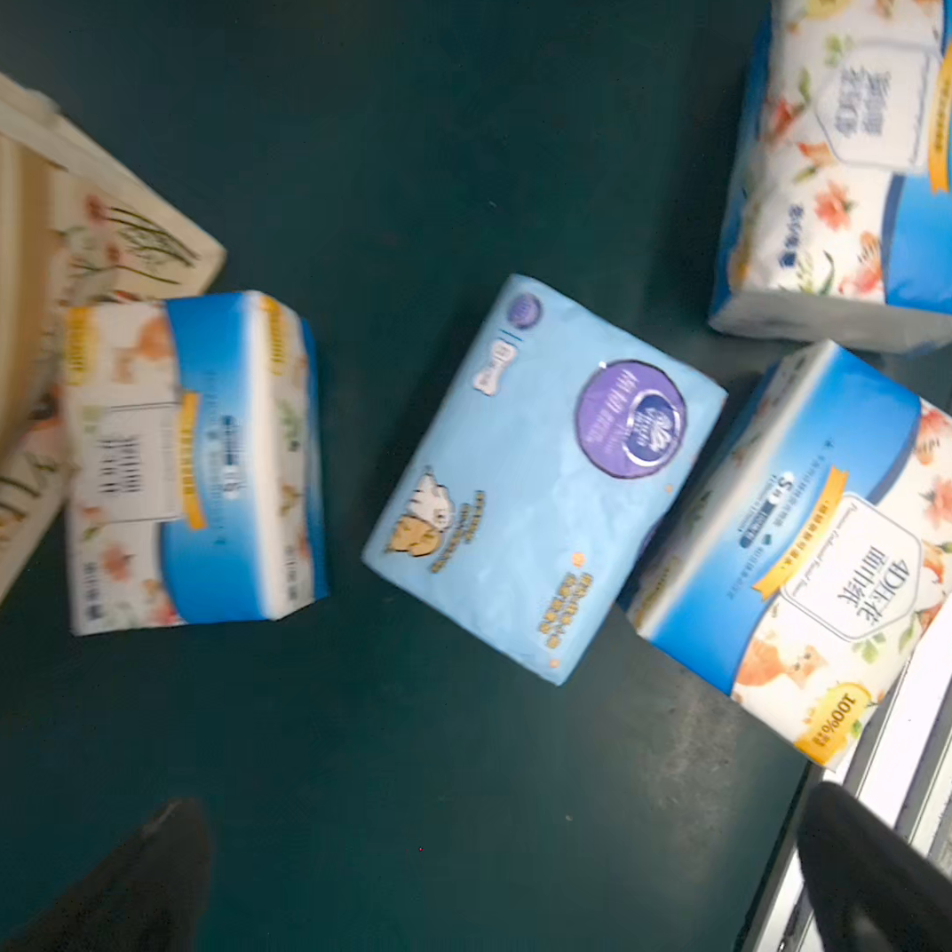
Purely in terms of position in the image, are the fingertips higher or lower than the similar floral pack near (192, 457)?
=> The fingertips are lower in the image.
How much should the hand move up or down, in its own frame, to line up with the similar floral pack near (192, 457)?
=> Shift 24 mm down.
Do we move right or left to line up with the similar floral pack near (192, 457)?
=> Left, I think.
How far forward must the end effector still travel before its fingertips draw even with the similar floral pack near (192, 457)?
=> That'd be 150 mm.
